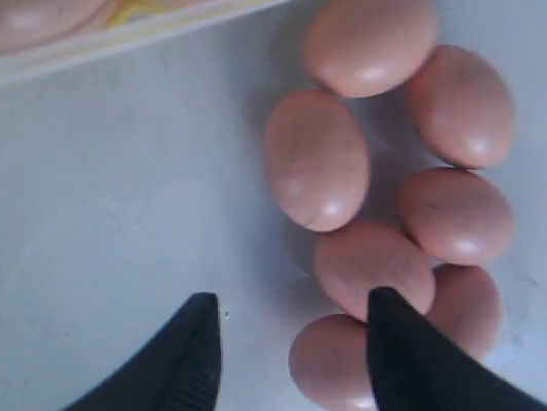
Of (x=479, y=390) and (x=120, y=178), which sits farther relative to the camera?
(x=120, y=178)

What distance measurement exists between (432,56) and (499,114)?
0.119 ft

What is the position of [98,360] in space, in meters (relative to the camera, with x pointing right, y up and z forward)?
(-0.077, -0.068, 0.231)

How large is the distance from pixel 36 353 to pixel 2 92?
108 millimetres

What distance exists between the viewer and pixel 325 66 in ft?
0.627

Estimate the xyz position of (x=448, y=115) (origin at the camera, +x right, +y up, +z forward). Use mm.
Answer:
(72, 37, 208)

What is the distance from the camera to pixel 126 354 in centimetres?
23.5

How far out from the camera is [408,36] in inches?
7.36

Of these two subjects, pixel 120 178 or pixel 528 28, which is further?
pixel 528 28

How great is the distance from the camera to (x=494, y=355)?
31.3 cm

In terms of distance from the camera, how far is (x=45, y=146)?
202 millimetres

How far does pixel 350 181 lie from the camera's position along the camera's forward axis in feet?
0.651

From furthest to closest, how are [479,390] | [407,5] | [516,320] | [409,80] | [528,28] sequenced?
[516,320], [528,28], [409,80], [407,5], [479,390]

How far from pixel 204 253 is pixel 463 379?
167 millimetres

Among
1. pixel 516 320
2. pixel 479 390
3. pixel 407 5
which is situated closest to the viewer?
pixel 479 390

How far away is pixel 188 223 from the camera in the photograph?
0.228 metres

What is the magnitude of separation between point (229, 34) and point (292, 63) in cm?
3.0

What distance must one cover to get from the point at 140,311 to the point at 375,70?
0.473 feet

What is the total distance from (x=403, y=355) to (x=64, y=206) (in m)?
0.164

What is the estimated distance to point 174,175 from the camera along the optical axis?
0.723 ft

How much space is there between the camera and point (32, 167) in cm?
20.2

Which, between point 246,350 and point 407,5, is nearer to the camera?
point 407,5

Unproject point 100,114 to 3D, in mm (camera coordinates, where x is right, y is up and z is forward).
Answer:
(-69, 37, 205)
